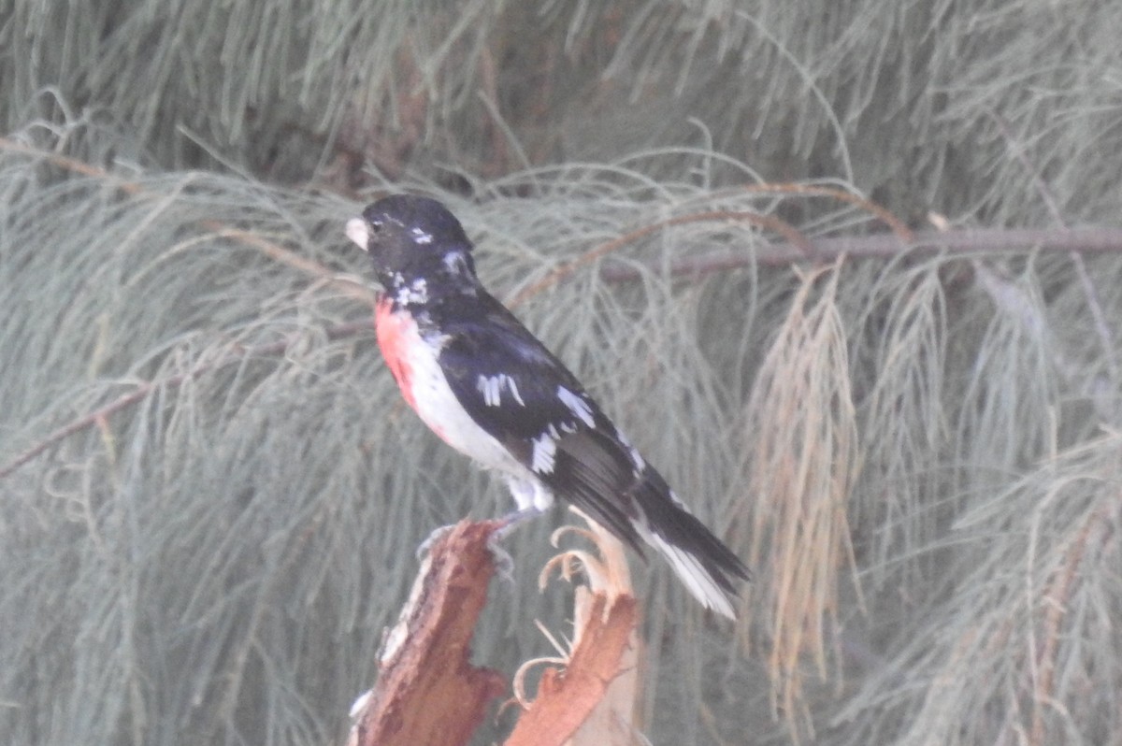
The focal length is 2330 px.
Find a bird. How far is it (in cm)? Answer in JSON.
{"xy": [517, 396], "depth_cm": 77.3}
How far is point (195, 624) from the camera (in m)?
0.740
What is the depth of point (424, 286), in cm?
78.7
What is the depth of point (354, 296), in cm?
82.1
